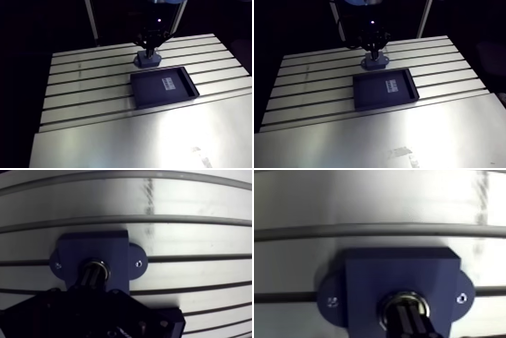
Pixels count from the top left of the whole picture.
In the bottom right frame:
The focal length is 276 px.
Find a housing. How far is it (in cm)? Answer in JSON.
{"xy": [367, 282], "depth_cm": 17.6}
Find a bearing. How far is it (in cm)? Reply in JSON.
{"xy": [403, 295], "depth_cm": 17.6}
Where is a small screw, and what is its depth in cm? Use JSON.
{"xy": [333, 302], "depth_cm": 19.7}
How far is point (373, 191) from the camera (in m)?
0.172
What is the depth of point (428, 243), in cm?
18.8
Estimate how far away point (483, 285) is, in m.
0.204
